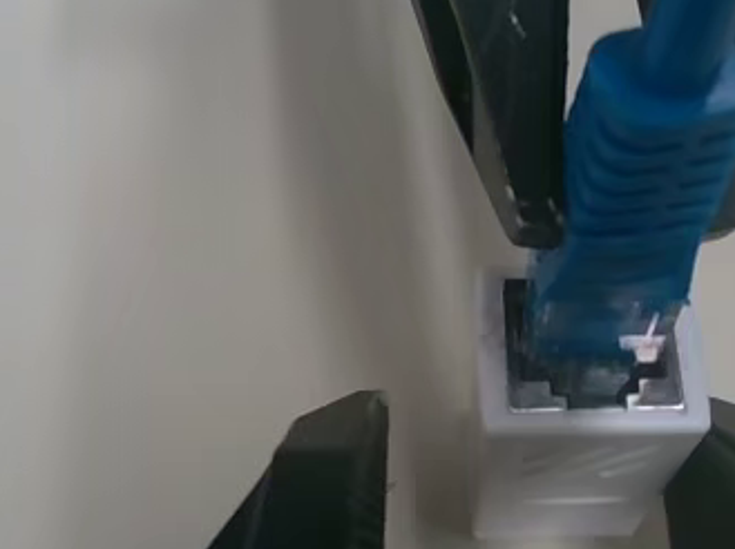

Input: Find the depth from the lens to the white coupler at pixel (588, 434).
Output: It's roughly 9 centimeters from the lens.
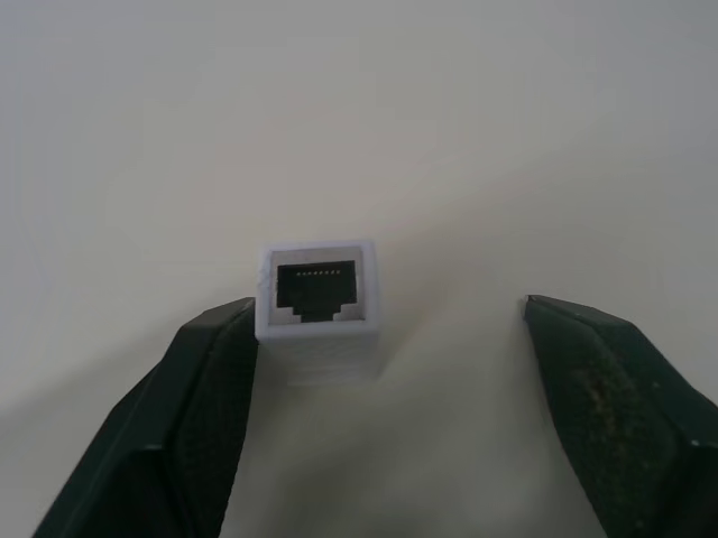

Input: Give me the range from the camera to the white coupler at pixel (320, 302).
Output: About 8 centimeters.
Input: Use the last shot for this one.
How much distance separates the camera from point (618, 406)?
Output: Approximately 7 centimeters.
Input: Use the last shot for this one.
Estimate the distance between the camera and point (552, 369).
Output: The camera is 9 centimeters from point (552, 369).
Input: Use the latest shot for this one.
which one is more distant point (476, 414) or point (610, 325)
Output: Point (476, 414), by depth.
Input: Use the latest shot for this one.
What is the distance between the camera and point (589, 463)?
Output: About 7 centimeters.
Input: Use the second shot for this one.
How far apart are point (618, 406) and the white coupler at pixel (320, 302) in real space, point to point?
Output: approx 5 centimeters
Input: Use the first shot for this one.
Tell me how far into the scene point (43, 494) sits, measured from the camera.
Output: The depth is 11 centimeters.
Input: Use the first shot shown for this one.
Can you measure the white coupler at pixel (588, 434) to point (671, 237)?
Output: 3 centimeters or so.
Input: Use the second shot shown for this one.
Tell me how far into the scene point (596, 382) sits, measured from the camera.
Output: Point (596, 382) sits about 7 centimeters away.
